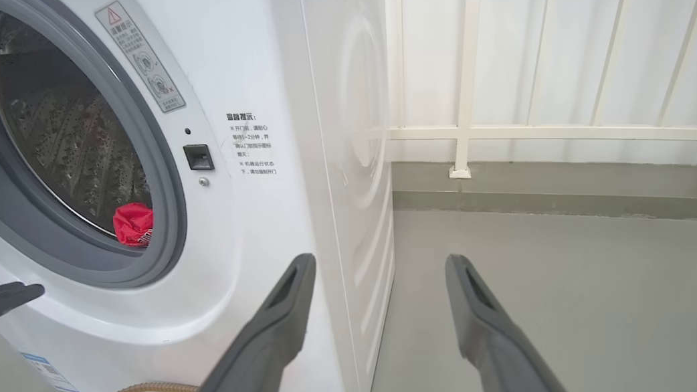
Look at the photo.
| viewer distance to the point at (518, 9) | 107.6 cm. |
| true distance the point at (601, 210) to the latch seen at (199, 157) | 117.8 cm. |
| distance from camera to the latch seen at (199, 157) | 30.3 cm. |
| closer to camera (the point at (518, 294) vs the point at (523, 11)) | The point at (518, 294). |
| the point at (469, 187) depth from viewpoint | 114.3 cm. |
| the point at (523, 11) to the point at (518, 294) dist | 90.2 cm. |
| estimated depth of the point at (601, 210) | 100.2 cm. |
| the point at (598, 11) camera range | 101.1 cm. |
